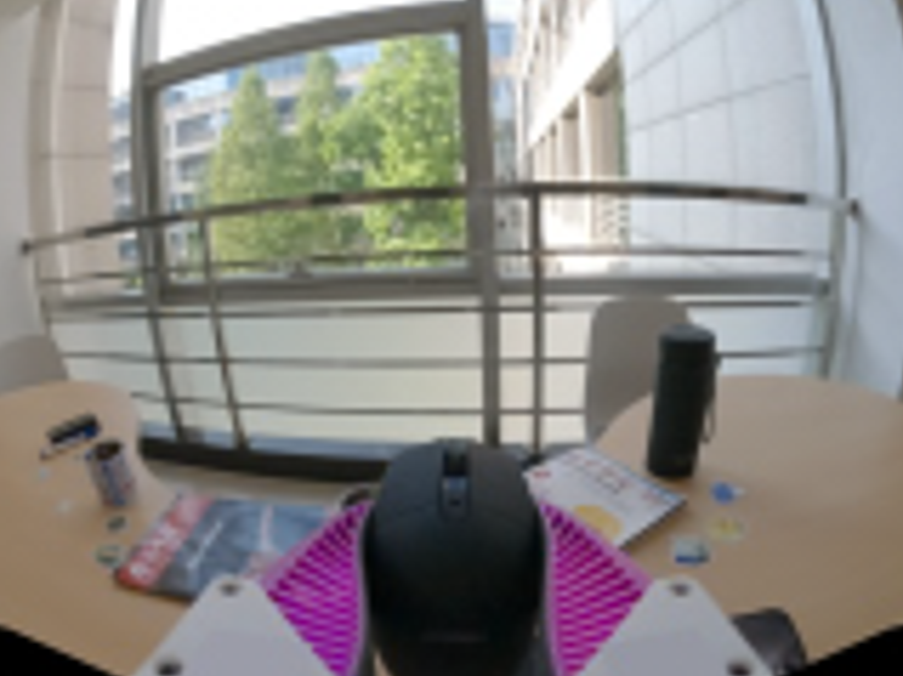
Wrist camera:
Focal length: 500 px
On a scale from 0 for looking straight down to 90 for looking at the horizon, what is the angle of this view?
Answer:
73 degrees
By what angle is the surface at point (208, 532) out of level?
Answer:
0 degrees
